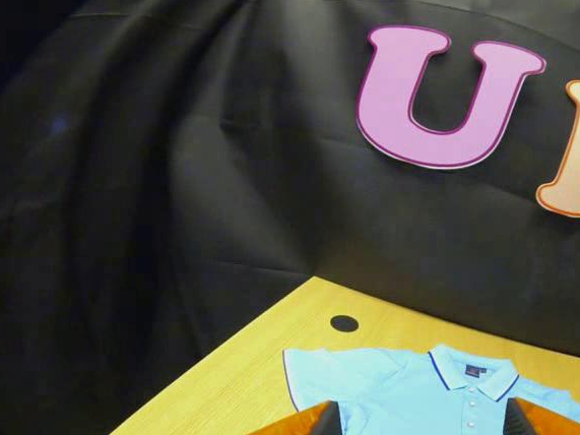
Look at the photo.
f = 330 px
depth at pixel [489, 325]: 0.516 m.
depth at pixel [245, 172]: 0.708 m.
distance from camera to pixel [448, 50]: 0.469 m.
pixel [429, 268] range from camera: 0.569 m.
